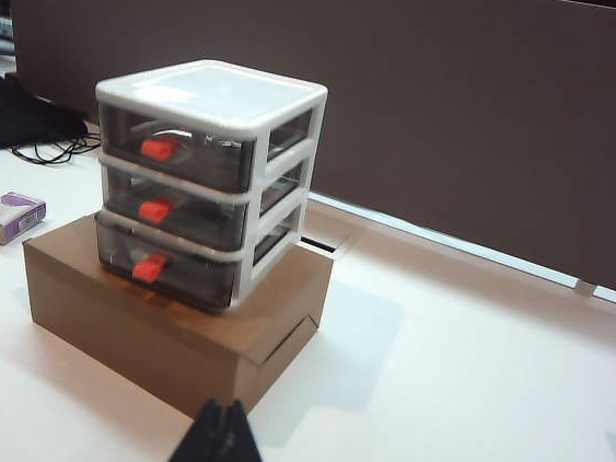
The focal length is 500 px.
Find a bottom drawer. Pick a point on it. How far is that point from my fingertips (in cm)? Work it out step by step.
Where the fingertips would meet: pixel (225, 421), depth: about 9.6 cm
Bottom drawer: pixel (201, 283), depth: about 38.4 cm
Ahead = object depth - fingertip depth = 38.4 - 9.6 = 28.8 cm
Right of the fingertips: about -4.5 cm
Down from the fingertips: about 0.6 cm
Total distance = sqrt(ahead^2 + right^2 + down^2) = sqrt(28.8^2 + (-4.5)^2 + 0.6^2) = 29.2 cm
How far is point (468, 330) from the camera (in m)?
0.577
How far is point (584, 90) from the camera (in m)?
0.583
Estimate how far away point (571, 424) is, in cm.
46.9
